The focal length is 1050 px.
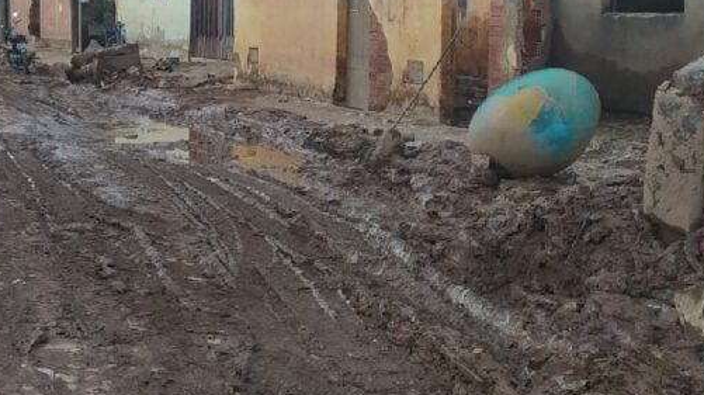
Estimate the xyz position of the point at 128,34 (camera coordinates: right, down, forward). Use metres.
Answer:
(-6.71, -4.90, 31.01)

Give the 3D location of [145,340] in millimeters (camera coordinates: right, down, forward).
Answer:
(-1103, 768, 5609)

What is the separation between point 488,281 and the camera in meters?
7.02

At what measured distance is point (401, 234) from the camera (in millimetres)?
8426

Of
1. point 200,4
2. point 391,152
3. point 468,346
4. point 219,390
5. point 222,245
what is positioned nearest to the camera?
point 219,390

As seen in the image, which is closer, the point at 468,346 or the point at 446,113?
the point at 468,346

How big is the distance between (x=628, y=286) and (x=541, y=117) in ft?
9.75

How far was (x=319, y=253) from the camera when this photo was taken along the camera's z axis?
7773mm

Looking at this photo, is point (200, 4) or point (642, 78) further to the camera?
point (200, 4)

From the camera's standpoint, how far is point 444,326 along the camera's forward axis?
6226mm

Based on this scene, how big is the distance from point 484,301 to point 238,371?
2098 mm

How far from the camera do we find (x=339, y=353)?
5.62 meters

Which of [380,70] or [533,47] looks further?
[380,70]

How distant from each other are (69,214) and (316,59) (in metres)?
9.59

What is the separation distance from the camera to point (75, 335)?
563 centimetres

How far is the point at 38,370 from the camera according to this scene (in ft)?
16.7

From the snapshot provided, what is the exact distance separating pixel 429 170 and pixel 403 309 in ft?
13.9

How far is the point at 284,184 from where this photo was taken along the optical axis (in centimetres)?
1057

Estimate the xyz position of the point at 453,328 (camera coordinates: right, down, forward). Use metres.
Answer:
(0.56, 0.74, 6.22)

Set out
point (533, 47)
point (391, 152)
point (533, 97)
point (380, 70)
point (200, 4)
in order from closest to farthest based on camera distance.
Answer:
point (533, 97) → point (391, 152) → point (533, 47) → point (380, 70) → point (200, 4)

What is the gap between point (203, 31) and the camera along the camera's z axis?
26887mm

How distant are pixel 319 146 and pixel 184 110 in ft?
16.1

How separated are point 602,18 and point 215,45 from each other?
1430 centimetres
